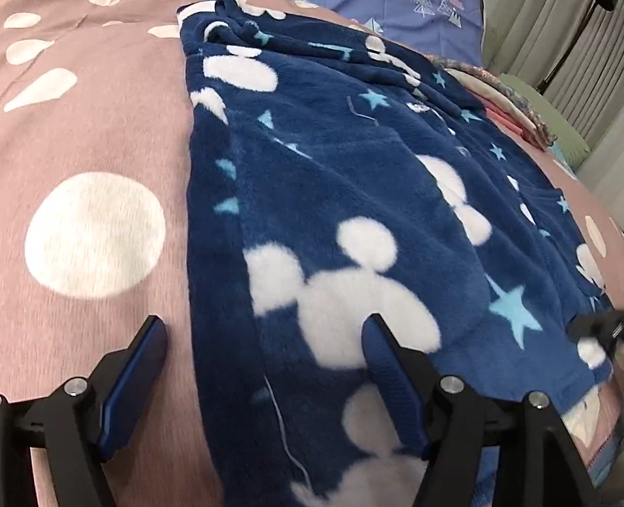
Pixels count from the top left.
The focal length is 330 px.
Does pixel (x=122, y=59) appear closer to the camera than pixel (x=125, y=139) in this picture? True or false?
false
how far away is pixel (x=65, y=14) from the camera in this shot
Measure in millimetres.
318 mm
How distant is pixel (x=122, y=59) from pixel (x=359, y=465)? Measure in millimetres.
333 mm
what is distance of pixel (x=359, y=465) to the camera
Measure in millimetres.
90 mm
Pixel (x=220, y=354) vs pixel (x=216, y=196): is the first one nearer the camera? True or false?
true
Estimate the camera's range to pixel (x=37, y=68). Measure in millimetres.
195 mm
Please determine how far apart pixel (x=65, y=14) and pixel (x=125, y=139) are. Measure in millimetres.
476 mm
